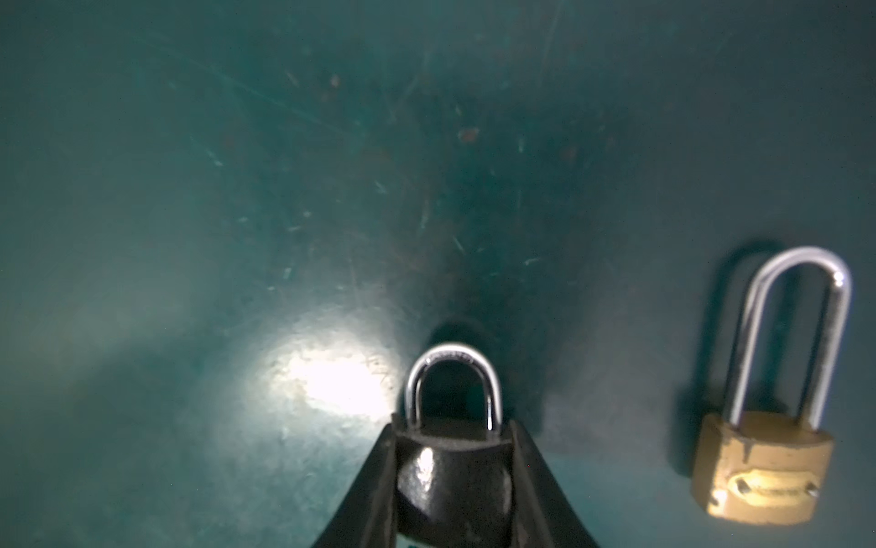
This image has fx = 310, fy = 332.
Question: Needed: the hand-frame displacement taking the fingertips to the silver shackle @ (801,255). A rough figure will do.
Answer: Right: 3 inches, up: 2 inches and forward: 0 inches.

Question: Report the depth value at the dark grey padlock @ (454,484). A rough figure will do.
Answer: 3 inches.

